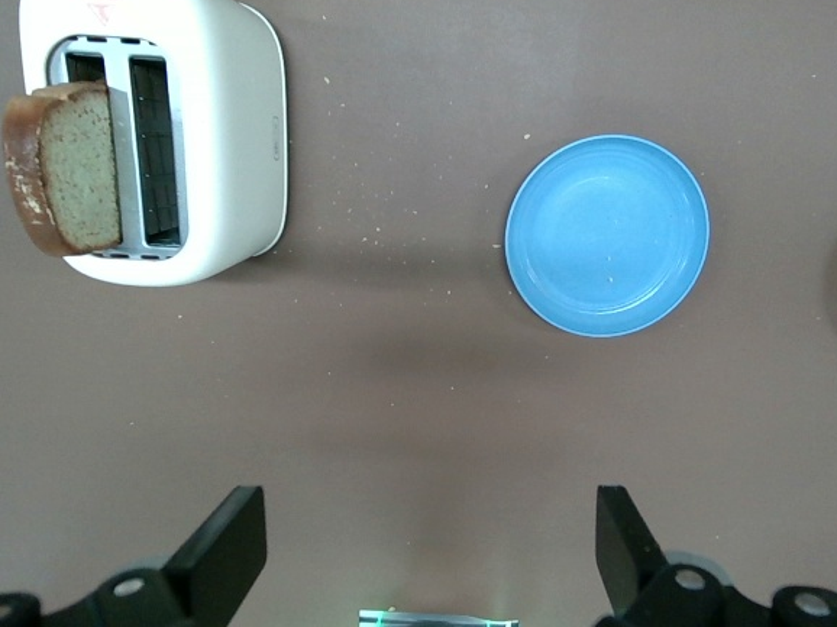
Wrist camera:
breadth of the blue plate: 7.8 inches
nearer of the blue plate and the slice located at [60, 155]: The slice
